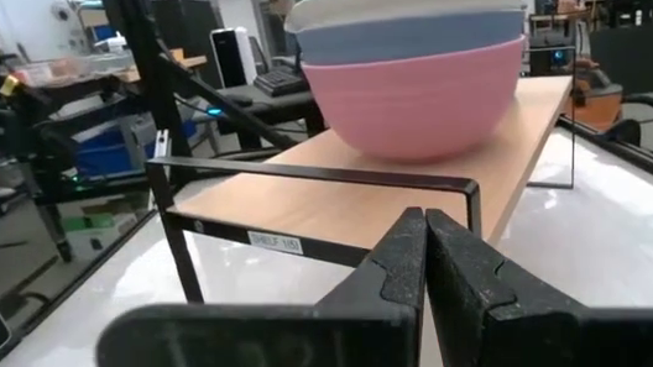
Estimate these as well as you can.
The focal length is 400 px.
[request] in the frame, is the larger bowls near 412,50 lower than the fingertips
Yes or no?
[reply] No.
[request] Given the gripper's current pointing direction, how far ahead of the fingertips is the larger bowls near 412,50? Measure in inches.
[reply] 5 in.
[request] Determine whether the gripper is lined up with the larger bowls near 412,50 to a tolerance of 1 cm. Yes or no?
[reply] No.
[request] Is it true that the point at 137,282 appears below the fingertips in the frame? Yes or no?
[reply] Yes.
